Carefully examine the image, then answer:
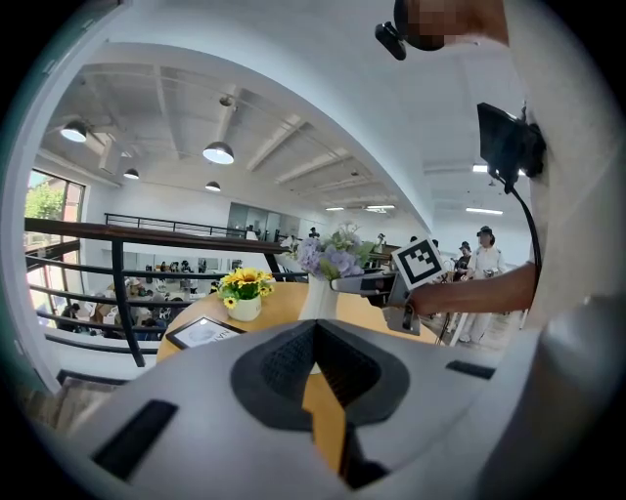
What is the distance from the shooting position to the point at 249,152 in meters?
4.026

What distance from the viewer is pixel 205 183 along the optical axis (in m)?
4.280

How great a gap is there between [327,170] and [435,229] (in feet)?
14.568

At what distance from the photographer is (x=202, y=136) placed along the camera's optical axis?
2.726m

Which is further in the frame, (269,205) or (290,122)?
(269,205)

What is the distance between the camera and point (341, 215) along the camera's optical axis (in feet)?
21.254

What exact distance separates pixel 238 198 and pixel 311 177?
2912mm

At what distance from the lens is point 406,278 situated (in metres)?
0.199

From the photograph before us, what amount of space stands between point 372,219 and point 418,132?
3934mm

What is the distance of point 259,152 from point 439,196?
19.944 ft

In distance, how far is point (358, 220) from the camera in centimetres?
618.9

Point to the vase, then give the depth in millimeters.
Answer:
(319, 294), 278 millimeters

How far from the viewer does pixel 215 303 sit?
1.610ft

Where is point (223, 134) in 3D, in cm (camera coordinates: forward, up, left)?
(278.7, 288.9, 223.7)

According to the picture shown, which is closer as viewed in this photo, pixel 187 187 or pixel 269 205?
pixel 187 187

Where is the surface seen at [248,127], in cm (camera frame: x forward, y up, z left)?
(286.7, 303.7, 159.1)

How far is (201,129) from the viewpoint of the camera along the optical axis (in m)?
2.470
